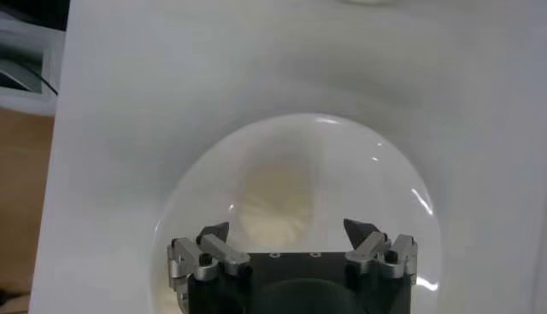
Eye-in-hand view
Question: The surface at <167, 210> and the surface at <373, 167>: which of them is farther from the lens?
Answer: The surface at <373, 167>.

Question: How far is the baozi seen at <278, 200> from where the picture was taken? I need it in m.
Answer: 0.303 m.

Question: How far is the surface at <373, 167> away from the baozi seen at <278, 200>? I need it in m.
Answer: 0.113 m.

Question: Is the surface at <329, 158> less than 0.2 m from the camera? True or false?
Answer: False.

Question: Depth reading at the surface at <118, 53>? I need it in m.
Answer: 0.277 m.

Question: i need the depth for the surface at <282, 214>
I need it in m.
Answer: 0.305 m.

Question: Need depth of the surface at <110, 205> from the camera. I need it in m.
Answer: 0.280 m.

